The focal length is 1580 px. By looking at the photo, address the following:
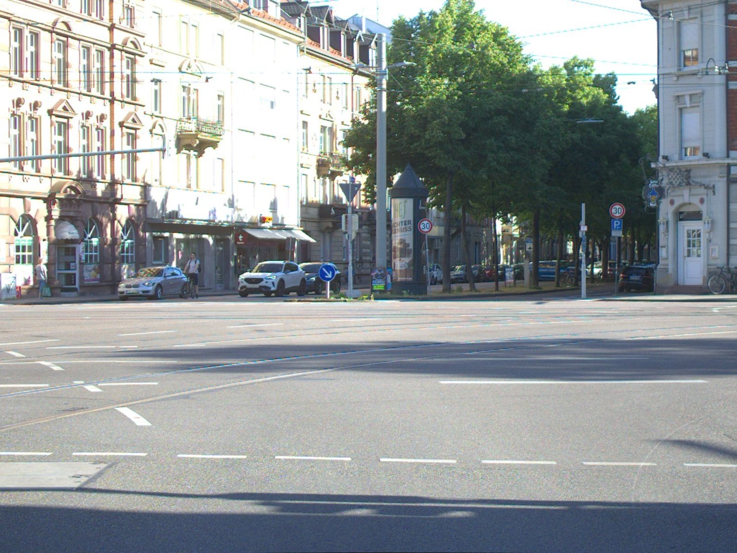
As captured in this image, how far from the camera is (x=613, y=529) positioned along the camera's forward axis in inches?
335

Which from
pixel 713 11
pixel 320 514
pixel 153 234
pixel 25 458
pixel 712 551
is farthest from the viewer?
pixel 153 234

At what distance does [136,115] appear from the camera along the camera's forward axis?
74.3 meters

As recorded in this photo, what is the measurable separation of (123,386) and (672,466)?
7068 millimetres

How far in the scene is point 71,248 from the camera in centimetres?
6968

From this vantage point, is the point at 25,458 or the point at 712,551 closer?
the point at 712,551

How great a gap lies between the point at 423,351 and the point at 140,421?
8.92m

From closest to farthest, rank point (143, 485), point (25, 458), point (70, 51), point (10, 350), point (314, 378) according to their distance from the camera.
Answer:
point (143, 485)
point (25, 458)
point (314, 378)
point (10, 350)
point (70, 51)

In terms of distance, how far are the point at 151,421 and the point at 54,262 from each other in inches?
2084

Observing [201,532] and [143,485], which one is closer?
[201,532]

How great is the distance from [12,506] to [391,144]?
5330cm

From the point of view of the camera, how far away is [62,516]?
854 cm

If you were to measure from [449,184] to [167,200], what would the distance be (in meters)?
14.0

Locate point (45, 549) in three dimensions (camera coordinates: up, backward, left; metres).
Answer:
(-1.32, -7.70, 1.57)

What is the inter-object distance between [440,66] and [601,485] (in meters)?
58.3

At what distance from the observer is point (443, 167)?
70.3 m

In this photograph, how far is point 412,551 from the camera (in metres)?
7.82

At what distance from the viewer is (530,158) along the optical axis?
6886cm

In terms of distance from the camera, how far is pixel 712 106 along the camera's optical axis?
58.4 m

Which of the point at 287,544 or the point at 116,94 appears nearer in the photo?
the point at 287,544

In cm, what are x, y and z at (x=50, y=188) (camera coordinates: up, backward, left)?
(369, -6652, 1339)

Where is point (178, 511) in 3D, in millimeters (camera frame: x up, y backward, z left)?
(-1295, -8763, 1051)

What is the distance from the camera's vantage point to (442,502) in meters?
9.28
